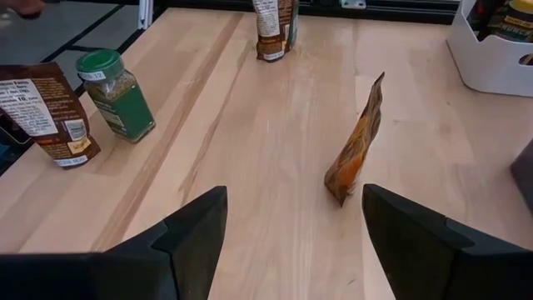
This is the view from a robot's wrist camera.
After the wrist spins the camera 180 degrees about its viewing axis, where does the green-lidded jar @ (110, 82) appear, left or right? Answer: right
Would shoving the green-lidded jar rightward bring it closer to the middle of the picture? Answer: yes
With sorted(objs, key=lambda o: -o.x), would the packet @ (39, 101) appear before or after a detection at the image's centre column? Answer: after
